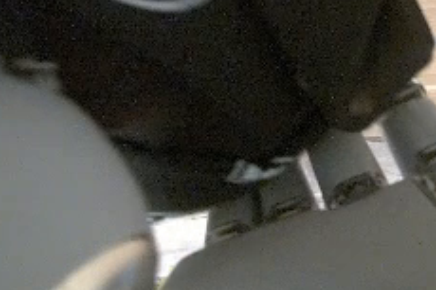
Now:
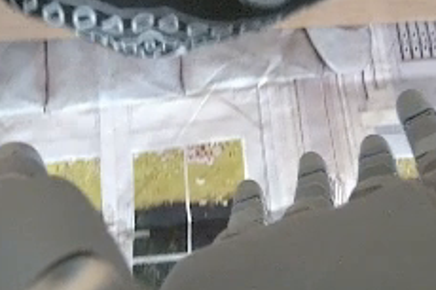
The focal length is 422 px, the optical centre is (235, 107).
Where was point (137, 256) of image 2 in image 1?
out of view
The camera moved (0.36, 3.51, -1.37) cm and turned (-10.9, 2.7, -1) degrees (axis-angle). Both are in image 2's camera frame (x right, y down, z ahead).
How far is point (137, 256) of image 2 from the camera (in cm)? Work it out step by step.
Match in image 1: out of view, so can't triangulate
Depth by eye ≈ 53.0 cm
